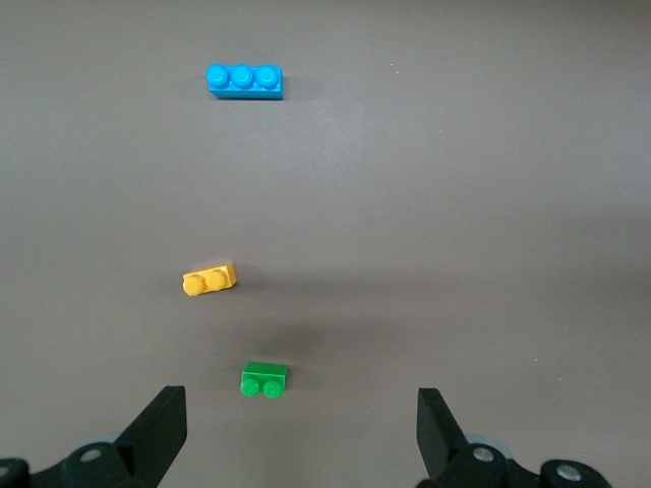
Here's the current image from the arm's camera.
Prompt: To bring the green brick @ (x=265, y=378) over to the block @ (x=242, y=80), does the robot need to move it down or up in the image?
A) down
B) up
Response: B

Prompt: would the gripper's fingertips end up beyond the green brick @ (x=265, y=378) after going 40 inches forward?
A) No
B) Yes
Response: B

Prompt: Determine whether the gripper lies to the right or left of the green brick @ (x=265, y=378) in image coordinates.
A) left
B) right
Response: B

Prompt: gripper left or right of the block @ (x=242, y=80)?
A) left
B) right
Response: B

